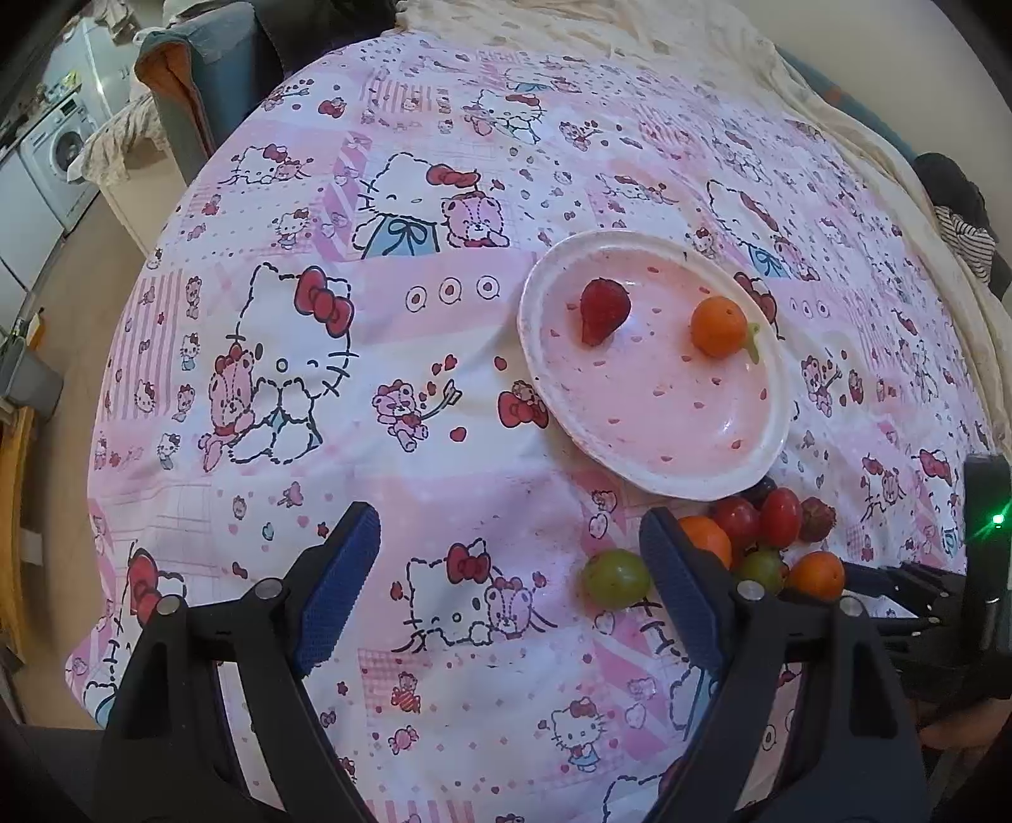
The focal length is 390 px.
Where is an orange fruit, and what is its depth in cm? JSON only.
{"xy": [701, 530], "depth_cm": 17.6}
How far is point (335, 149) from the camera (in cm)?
25.5
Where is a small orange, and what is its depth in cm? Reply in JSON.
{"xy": [718, 330], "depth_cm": 23.4}
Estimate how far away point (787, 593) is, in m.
0.167
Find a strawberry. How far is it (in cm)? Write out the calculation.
Location: (606, 304)
Opposite edges: (603, 278), (606, 338)
Size in the image = √((606 - 603)² + (338 - 278)²) = 60 px
True size ≈ 3.8 cm
Distance from the camera = focal length × true size / size in the image = 390 × 3.8 / 60 = 24.7 cm
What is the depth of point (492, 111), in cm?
34.1
